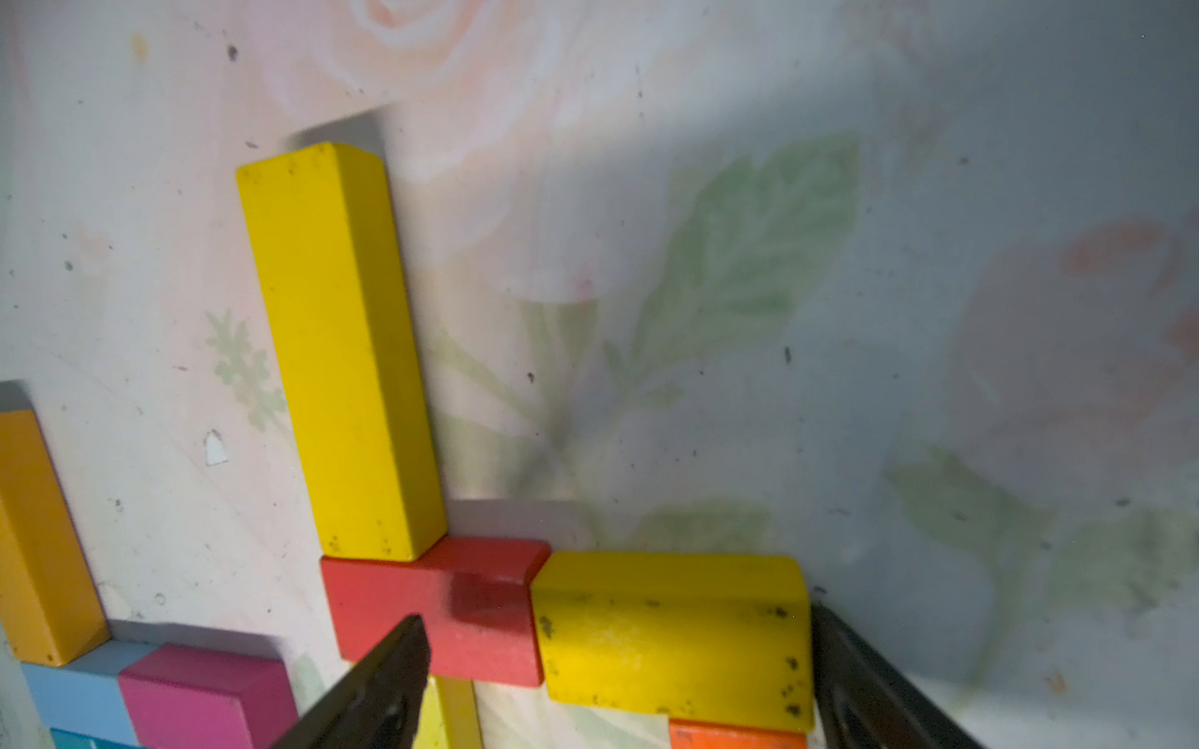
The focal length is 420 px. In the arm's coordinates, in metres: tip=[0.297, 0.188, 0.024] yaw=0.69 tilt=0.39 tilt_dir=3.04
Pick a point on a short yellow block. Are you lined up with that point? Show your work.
Short yellow block: at (675, 641)
Spot straight below the gripper: (604, 624)
Offset right in the image: about 0.016 m
Offset up in the image: about 0.001 m
Image right, in the arm's axes = (cos(yaw), sin(yaw)) = (cos(0.69), sin(0.69)) = (0.771, 0.637)
Image up, in the arm's axes = (-sin(yaw), cos(yaw)) = (-0.637, 0.771)
Move = offset right * image right + offset up * image up = 0.016 * (0.771, 0.637) + 0.001 * (-0.637, 0.771) = (0.012, 0.011) m
Goal = tip + move = (0.297, 0.188) + (0.012, 0.011) = (0.309, 0.199) m
Length of the move = sqrt(0.012^2 + 0.011^2) = 0.016 m
Lined up (within 0.02 m)? 0.016 < 0.02, so yes
